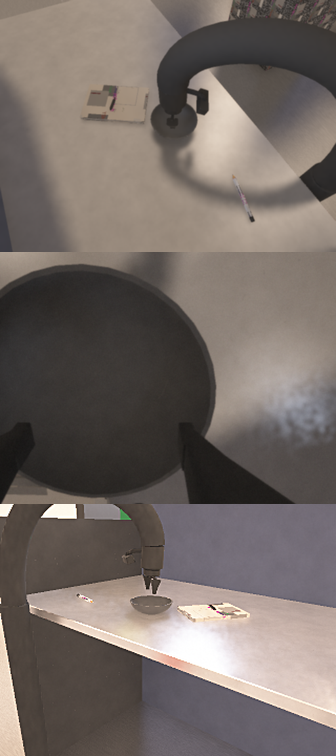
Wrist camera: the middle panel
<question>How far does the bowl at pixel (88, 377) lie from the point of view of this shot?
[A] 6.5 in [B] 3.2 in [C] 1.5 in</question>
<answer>A</answer>
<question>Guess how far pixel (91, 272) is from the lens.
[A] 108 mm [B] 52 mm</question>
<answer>A</answer>
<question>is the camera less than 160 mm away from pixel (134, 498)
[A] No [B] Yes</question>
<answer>A</answer>
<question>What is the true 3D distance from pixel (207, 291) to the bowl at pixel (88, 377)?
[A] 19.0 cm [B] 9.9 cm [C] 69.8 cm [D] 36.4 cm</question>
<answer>B</answer>
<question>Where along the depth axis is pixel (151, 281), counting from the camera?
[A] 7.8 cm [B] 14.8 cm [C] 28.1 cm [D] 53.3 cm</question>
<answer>B</answer>
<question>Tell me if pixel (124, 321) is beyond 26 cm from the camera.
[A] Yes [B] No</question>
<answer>B</answer>
